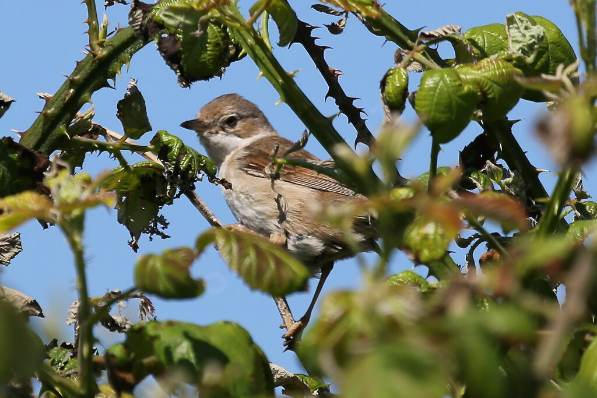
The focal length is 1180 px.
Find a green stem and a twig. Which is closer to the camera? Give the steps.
Green stem: pixel (299, 100), depth ≈ 36.5 cm
Twig: pixel (333, 83), depth ≈ 44.3 cm
Comparison: 36.5 < 44.3
Closer to the camera: green stem
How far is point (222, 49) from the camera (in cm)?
39.0
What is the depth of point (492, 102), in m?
0.309
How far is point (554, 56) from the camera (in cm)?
35.6
